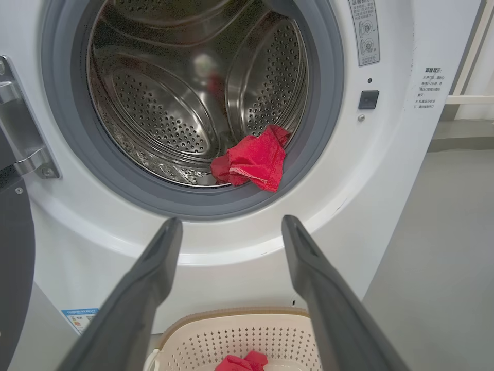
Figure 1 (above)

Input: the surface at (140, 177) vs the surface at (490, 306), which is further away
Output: surface at (490, 306)
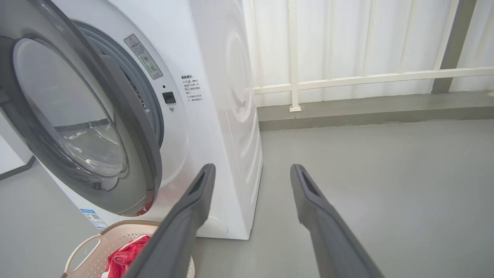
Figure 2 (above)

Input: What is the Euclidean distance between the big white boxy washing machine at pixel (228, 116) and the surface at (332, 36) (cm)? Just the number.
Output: 99.2
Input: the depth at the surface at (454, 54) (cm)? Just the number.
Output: 101.5
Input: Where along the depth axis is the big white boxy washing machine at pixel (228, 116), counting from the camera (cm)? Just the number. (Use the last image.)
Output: 42.9
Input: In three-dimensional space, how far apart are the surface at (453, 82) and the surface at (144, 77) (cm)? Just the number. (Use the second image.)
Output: 166.2
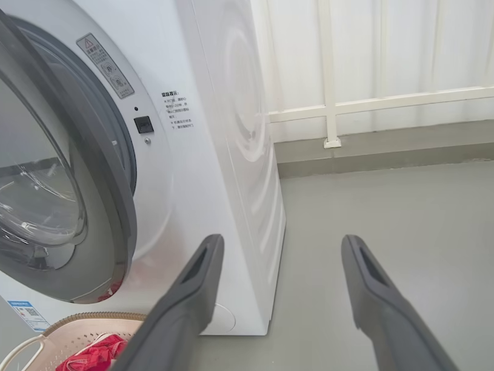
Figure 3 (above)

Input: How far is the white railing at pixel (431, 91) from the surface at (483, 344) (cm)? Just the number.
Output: 104.5
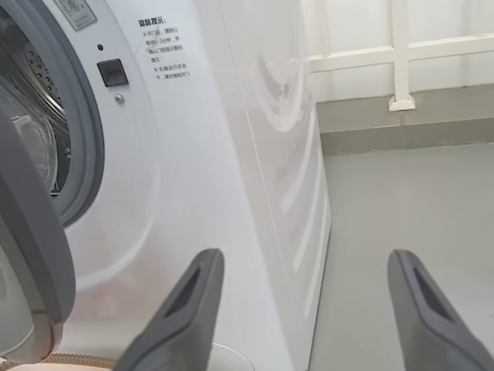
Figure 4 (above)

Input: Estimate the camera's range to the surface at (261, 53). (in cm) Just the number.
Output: 47.5
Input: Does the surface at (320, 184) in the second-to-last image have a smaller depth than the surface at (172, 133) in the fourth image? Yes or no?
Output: no
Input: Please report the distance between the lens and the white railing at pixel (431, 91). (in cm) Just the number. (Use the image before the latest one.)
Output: 120.9
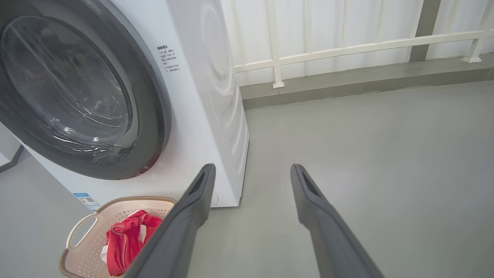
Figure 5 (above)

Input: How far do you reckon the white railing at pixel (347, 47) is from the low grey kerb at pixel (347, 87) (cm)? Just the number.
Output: 24.5
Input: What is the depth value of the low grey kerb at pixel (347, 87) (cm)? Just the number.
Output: 114.6
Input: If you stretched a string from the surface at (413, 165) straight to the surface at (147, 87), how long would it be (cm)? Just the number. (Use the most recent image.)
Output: 84.7
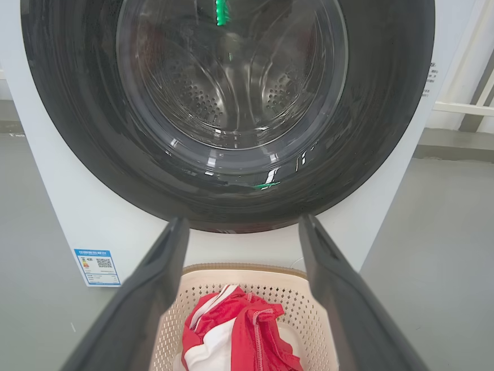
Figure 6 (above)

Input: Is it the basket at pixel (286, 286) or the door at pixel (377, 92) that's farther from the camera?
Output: basket
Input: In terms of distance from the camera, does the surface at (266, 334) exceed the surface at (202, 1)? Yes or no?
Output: yes
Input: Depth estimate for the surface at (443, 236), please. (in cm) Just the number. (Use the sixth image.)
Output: 93.3
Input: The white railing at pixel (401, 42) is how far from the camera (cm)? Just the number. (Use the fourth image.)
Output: 116.4
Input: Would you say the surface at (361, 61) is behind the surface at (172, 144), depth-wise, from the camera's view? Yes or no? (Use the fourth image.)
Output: yes
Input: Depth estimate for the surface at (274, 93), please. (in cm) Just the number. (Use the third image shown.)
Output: 131.8
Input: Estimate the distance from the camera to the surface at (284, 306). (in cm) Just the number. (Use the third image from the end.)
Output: 49.7
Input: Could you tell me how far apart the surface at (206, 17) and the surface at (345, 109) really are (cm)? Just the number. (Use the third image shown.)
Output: 96.1
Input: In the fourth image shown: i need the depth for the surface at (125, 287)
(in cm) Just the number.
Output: 50.9
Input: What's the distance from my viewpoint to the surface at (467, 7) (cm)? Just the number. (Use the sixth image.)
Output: 31.2
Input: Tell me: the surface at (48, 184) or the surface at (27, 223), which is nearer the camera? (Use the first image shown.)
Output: surface at (27, 223)
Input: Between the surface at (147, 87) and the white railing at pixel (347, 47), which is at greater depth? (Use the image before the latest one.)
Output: white railing at pixel (347, 47)
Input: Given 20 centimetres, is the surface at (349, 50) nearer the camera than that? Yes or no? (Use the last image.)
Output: no
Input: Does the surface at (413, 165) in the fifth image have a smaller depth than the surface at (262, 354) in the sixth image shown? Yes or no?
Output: no
